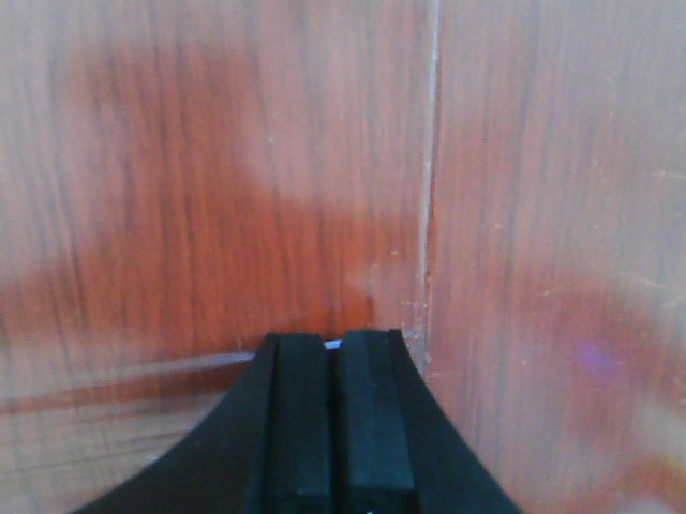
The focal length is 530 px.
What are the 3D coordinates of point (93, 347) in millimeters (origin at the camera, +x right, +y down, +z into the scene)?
(-48, 23, 108)

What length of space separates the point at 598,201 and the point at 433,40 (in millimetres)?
54

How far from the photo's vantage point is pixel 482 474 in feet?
0.225

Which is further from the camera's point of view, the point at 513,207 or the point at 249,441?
the point at 513,207

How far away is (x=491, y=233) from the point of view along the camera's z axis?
4.65 inches

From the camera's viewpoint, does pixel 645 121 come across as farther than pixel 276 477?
Yes

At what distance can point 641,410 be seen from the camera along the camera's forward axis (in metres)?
0.148

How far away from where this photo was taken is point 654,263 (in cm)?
13.1

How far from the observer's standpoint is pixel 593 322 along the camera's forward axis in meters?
0.133

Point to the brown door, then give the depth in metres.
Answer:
(214, 183), 0.102 metres

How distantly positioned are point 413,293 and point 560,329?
4.1 cm

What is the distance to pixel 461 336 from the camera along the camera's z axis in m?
0.126

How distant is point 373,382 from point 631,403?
3.83 inches

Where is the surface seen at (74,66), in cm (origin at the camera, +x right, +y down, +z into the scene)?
(-4.3, -2.8, 9.0)

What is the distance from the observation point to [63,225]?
0.099 meters

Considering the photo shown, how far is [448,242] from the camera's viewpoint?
0.382 ft

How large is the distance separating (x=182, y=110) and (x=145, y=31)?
1.4cm
